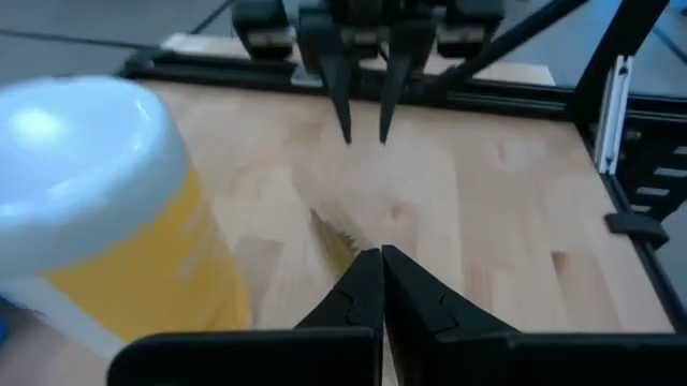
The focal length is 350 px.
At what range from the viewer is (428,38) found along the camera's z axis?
0.234 m

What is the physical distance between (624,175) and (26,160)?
702 mm

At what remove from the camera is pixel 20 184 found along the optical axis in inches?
4.98

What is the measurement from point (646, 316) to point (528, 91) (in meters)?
0.357

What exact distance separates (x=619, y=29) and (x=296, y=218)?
455 mm

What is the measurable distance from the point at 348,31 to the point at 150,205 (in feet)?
0.582

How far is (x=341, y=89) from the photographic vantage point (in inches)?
9.08

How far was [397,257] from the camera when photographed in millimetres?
95

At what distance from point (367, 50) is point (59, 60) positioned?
117.61 inches

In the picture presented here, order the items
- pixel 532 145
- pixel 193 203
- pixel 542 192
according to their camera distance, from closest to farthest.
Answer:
pixel 193 203
pixel 542 192
pixel 532 145

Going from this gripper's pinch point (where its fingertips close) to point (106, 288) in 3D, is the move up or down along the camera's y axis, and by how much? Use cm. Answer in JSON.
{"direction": "down", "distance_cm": 2.2}

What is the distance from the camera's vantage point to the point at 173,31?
2.673m

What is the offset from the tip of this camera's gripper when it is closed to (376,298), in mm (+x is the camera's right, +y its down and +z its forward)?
(-4, 2, -39)

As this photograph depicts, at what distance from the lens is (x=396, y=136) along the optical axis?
0.491 meters

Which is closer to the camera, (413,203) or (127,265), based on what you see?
(127,265)

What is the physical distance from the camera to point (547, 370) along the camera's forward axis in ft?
0.119

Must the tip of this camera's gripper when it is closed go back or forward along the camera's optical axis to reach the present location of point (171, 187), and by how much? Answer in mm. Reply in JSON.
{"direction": "forward", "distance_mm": 53}

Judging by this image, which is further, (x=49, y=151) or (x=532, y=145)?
(x=532, y=145)

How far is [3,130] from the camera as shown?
5.64 inches

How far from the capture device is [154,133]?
0.154m

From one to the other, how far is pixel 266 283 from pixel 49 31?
344.8 cm

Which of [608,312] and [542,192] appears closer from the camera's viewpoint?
[608,312]

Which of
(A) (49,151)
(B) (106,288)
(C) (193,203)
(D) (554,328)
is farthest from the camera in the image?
(D) (554,328)

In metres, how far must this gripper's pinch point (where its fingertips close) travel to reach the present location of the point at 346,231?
0.269

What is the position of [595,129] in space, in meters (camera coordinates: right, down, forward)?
(0.364, -0.099, 0.503)

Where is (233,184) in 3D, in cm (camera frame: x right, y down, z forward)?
(-13.8, -1.4, 42.4)

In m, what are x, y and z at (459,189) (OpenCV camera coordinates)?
(0.138, -0.009, 0.422)
